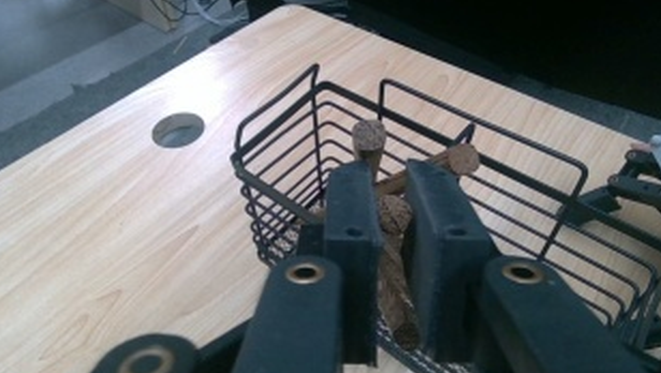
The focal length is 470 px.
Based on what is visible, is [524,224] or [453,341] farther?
[524,224]

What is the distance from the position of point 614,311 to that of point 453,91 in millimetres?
253

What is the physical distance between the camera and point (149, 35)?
5.510 ft

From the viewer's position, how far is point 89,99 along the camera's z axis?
1446 millimetres

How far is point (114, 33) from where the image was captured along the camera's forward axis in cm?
169.4

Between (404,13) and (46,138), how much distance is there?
1121mm

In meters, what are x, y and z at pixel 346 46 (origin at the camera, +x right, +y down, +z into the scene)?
(0.019, -0.164, 0.539)

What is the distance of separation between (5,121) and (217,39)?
702 millimetres

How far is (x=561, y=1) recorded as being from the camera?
106.0 cm

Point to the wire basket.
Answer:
(529, 191)

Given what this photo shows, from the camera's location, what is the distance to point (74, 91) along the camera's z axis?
1.481 meters

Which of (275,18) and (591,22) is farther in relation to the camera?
(591,22)

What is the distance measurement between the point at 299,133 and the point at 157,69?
126.6cm

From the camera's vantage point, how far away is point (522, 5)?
3.722 feet

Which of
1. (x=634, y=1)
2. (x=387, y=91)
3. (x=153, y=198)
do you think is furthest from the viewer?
(x=634, y=1)

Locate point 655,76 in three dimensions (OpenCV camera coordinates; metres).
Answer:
(0.723, -0.246, 1.007)

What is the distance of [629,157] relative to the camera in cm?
33.1

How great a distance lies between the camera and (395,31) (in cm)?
148.1

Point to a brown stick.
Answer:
(393,271)
